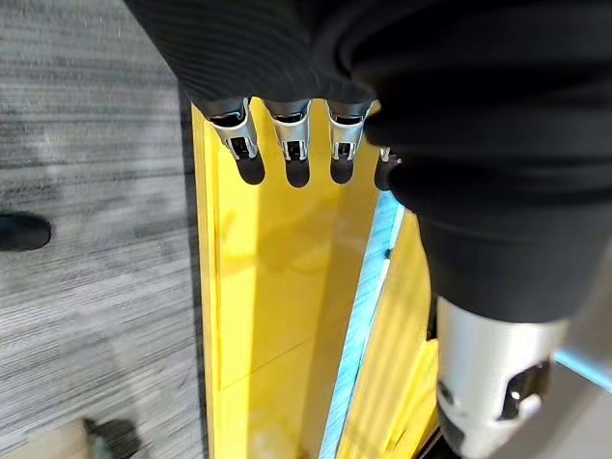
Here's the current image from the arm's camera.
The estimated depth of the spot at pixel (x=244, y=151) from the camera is 157 millimetres.
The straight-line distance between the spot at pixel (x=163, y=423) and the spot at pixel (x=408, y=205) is 940 millimetres.
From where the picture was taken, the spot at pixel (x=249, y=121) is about 140 millimetres away.
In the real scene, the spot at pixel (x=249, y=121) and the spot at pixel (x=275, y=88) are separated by 58 millimetres, point to point.
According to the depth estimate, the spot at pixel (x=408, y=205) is 67 millimetres from the camera.
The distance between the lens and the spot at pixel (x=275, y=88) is 86 millimetres.
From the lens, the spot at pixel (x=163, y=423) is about 761 millimetres away.
